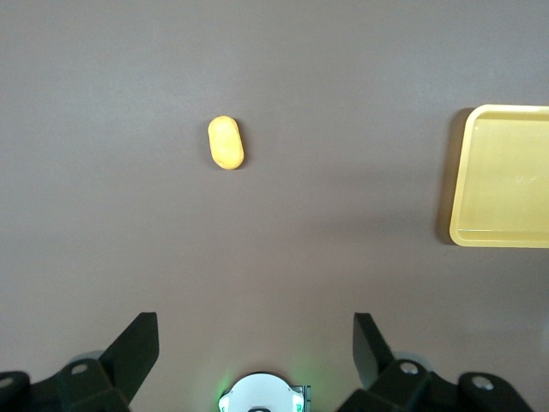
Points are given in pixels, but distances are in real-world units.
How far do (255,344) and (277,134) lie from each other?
1.410 feet

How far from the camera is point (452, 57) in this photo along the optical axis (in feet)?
1.90

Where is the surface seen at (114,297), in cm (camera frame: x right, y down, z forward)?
(-32.8, 17.7, 66.7)

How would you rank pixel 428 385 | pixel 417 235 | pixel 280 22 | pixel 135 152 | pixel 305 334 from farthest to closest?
pixel 305 334 > pixel 417 235 > pixel 135 152 > pixel 280 22 > pixel 428 385

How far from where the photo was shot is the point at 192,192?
62.3 centimetres

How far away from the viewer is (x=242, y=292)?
666mm

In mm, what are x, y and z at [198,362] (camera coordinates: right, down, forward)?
(-166, 324, 700)

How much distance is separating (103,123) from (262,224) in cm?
34.2

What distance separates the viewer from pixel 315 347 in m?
0.69

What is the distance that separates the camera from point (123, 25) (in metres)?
0.56

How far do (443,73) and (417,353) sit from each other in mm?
555

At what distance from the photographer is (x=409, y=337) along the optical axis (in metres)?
0.69

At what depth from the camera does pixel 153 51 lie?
0.57m

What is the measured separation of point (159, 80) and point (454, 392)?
2.021ft

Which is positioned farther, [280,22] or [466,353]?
[466,353]

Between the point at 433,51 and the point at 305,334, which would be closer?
the point at 433,51

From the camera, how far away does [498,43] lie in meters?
0.57

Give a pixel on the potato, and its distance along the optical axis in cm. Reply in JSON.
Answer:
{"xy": [226, 142], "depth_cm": 53.4}
